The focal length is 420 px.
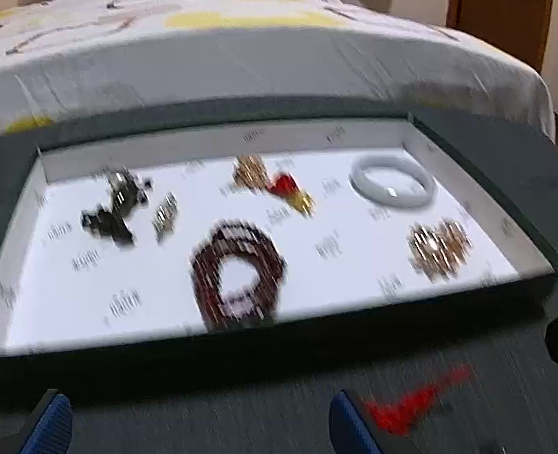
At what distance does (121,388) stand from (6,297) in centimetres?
9.0

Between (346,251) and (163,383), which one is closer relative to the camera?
(163,383)

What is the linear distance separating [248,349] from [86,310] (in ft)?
0.312

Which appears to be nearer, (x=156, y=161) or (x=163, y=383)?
(x=163, y=383)

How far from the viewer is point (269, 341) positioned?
0.172 meters

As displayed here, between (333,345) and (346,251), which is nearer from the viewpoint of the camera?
(333,345)

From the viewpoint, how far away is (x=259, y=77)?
524mm

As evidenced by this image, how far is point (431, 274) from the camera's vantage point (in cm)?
24.7

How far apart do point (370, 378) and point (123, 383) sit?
0.374ft

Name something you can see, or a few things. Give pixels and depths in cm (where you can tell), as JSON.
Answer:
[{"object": "red trinket", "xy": [413, 400], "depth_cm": 16.8}, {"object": "pale bangle", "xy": [392, 179]}, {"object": "shallow white-lined dark green tray", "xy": [537, 250], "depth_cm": 23.8}]

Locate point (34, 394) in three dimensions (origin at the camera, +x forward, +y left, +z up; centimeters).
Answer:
(15.8, 11.0, -7.5)

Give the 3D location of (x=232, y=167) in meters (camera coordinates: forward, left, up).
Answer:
(0.333, 0.036, 0.048)

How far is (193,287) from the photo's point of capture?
0.222 m

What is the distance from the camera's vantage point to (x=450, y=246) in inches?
10.07

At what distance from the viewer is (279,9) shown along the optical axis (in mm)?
677

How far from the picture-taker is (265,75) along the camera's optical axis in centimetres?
52.4

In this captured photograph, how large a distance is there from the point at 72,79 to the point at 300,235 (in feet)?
1.299

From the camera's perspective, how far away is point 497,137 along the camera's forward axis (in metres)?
0.485
